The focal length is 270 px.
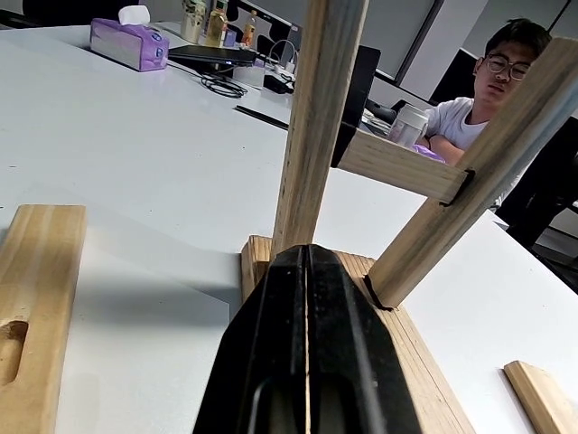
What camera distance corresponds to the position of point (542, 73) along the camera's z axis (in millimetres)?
169

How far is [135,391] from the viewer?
136 millimetres

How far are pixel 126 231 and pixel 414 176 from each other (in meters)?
0.215

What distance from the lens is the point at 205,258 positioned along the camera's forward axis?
0.743ft

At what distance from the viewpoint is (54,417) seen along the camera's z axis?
4.38 inches

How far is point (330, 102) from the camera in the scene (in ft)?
0.424

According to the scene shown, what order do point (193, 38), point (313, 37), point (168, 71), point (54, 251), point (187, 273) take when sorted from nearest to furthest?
point (313, 37) → point (54, 251) → point (187, 273) → point (168, 71) → point (193, 38)

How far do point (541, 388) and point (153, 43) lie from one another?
0.775 metres

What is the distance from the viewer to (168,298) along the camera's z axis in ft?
0.599

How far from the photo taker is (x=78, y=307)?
15.7cm

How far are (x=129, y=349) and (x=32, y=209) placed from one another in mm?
117

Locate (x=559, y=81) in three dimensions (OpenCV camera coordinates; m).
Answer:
(0.158, -0.093, 0.163)

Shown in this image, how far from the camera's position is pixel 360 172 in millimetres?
165

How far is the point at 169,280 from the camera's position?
194 mm

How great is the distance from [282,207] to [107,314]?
0.392 feet

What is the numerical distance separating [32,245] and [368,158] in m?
0.204

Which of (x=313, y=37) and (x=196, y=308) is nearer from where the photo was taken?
(x=313, y=37)

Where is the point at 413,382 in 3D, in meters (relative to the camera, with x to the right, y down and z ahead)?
(0.078, 0.100, 0.187)

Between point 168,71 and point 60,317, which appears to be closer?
point 60,317

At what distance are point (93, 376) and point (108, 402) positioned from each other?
16mm

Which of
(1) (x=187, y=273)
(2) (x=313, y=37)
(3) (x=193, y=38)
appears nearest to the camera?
(2) (x=313, y=37)

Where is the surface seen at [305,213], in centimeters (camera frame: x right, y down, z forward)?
(0.4, -1.2, 16.0)

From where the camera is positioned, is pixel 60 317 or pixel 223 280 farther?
pixel 223 280
